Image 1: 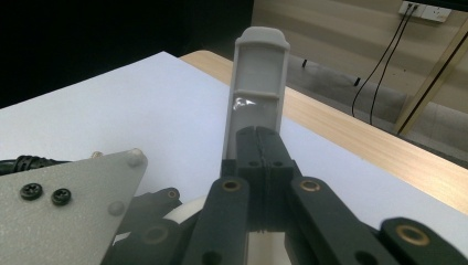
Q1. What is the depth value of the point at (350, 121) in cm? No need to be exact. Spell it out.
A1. thirty-seven centimetres

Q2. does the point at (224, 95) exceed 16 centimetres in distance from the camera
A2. yes

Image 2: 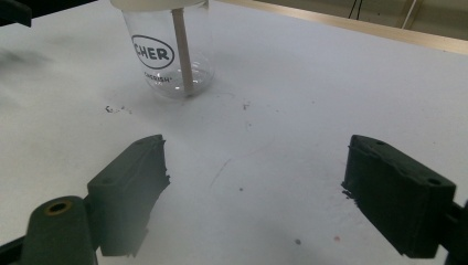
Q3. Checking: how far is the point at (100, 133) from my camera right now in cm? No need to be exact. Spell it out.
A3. twenty-one centimetres

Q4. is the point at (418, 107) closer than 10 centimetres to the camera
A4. no

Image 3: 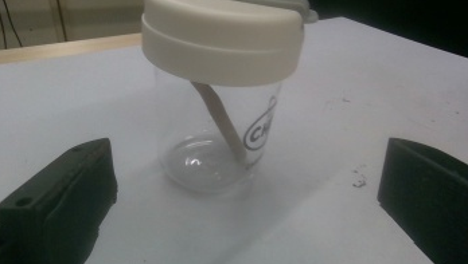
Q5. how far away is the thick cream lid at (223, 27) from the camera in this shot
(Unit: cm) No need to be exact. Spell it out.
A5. twelve centimetres

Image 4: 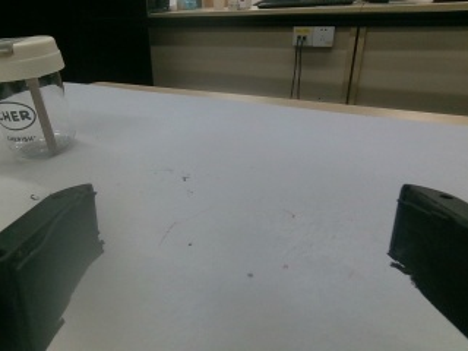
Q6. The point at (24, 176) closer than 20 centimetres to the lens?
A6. no

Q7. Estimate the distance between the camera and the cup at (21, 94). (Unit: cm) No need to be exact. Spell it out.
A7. twenty-eight centimetres

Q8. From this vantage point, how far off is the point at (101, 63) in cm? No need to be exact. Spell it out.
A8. one hundred nineteen centimetres

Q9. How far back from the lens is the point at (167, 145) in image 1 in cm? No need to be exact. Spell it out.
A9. twenty-nine centimetres

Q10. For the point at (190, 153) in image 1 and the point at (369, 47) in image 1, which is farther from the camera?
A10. the point at (369, 47) in image 1

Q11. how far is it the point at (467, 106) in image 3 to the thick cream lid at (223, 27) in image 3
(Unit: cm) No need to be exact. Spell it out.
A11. thirty-six centimetres

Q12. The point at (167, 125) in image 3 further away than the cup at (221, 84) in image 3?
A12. yes

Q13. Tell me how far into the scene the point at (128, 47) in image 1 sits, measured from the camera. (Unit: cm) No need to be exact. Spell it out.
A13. seventy-eight centimetres

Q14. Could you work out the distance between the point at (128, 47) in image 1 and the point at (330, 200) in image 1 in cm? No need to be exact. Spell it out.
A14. eighty-six centimetres

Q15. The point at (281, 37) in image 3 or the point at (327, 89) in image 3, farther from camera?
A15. the point at (327, 89) in image 3

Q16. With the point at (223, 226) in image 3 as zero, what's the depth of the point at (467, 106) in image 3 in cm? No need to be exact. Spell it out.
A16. eighteen centimetres

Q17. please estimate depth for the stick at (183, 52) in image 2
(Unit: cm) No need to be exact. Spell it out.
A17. twenty centimetres

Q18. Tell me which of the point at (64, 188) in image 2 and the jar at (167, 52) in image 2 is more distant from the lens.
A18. the jar at (167, 52) in image 2

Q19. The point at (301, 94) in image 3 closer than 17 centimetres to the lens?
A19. no

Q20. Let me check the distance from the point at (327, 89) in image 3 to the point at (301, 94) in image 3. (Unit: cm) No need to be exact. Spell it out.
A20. four centimetres

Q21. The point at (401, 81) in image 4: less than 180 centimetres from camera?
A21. yes

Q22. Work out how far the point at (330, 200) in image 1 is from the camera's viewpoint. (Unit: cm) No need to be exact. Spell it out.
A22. six centimetres

